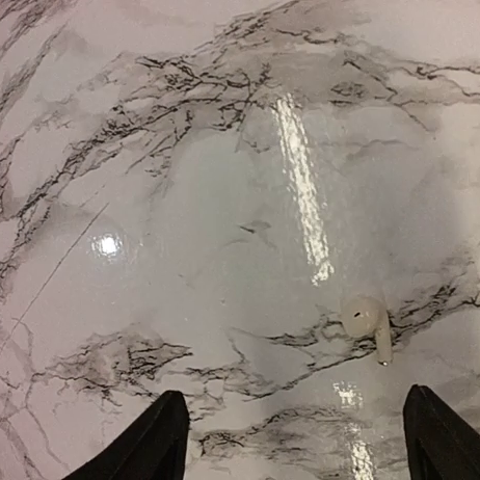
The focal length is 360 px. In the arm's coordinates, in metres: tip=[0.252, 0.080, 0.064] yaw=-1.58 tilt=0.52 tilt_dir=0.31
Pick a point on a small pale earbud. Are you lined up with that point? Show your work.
Small pale earbud: at (363, 314)
Going straight down, the gripper lands at: (318, 352)
Offset right in the image ≈ 0.019 m
Offset up in the image ≈ 0.018 m
Image right, in the arm's axes = (cos(yaw), sin(yaw)) = (cos(-1.58), sin(-1.58)) = (-0.009, -1.000)
Image up, in the arm's axes = (-sin(yaw), cos(yaw)) = (1.000, -0.009)
Move = offset right × image right + offset up × image up = 0.019 × (-0.009, -1.000) + 0.018 × (1.000, -0.009) = (0.018, -0.019) m
New position = tip + move = (0.252, 0.080) + (0.018, -0.019) = (0.270, 0.061) m
Distance to move = √(0.018² + (-0.019)²) = 0.026 m
Lined up (within 0.02 m)? 0.026 ≥ 0.02, so no
